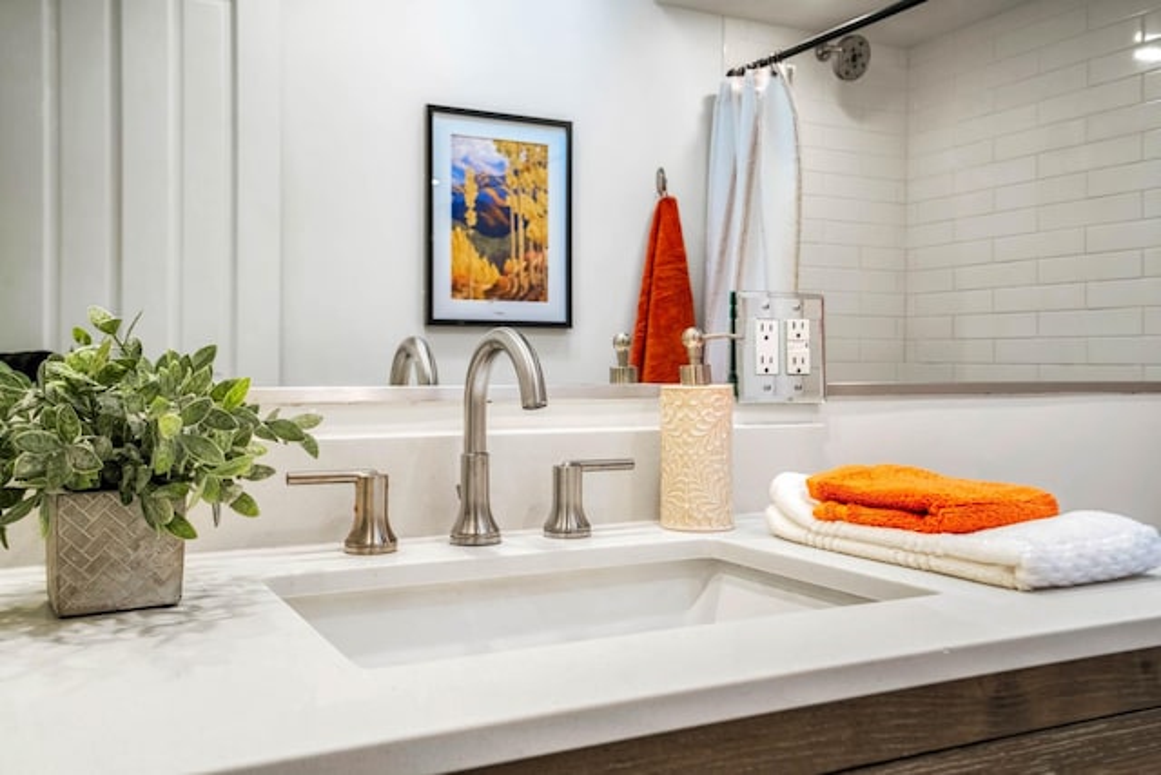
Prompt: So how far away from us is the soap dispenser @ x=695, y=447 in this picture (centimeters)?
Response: 132cm.

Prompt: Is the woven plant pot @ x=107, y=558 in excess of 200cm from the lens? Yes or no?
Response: No.

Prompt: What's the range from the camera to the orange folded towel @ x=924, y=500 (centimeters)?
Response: 117cm.

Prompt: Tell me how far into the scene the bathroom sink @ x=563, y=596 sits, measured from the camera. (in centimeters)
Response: 123cm.

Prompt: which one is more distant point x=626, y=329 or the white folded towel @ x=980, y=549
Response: Point x=626, y=329.

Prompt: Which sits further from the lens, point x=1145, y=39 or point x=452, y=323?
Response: Point x=1145, y=39.

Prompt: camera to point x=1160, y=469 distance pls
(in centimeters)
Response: 171cm.

